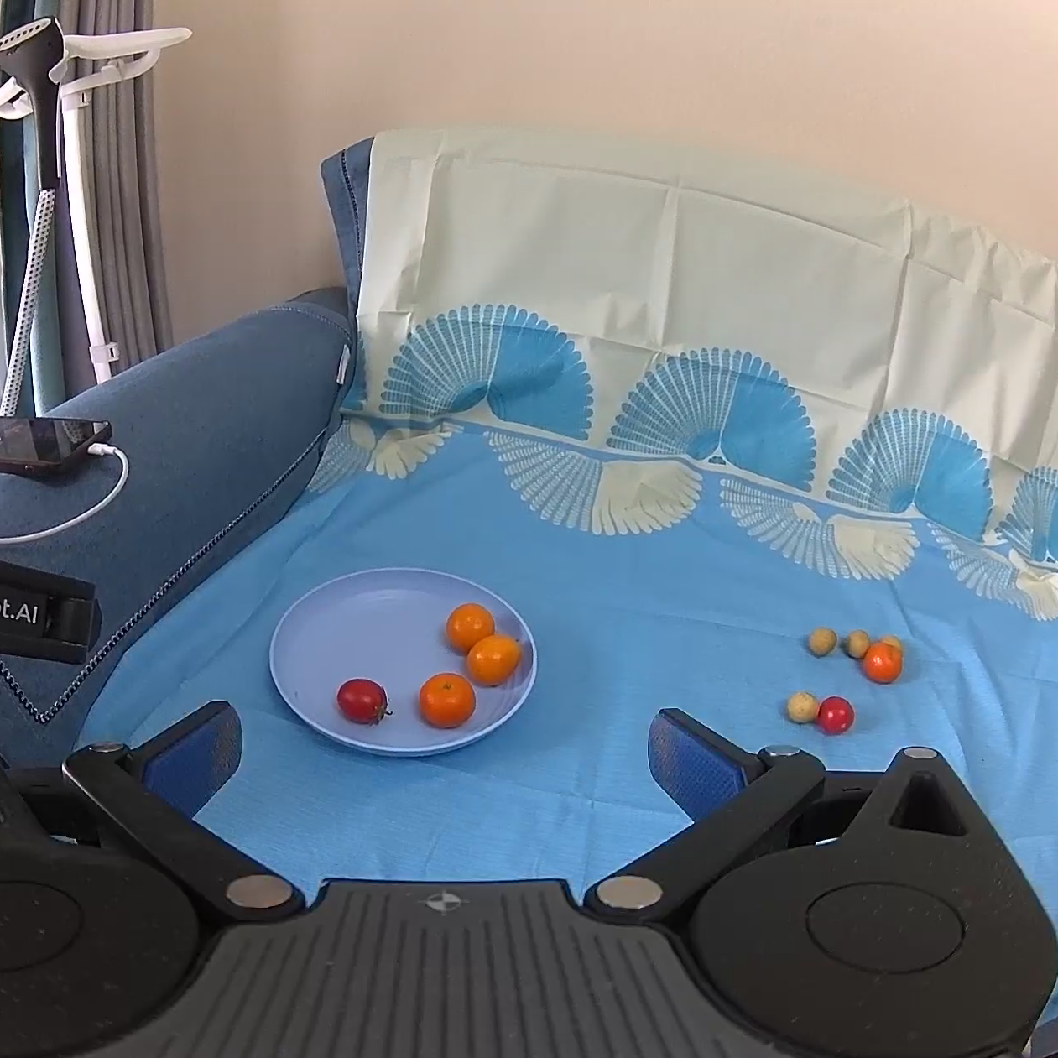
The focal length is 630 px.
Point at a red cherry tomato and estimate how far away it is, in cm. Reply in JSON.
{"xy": [361, 698], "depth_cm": 40.8}
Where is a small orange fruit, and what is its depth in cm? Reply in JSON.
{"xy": [468, 627], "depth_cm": 46.7}
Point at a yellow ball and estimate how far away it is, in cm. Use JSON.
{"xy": [804, 706], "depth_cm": 41.4}
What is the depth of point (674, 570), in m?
0.578
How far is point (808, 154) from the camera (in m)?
0.616
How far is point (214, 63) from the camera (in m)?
0.756
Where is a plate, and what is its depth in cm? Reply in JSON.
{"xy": [375, 622], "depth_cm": 49.4}
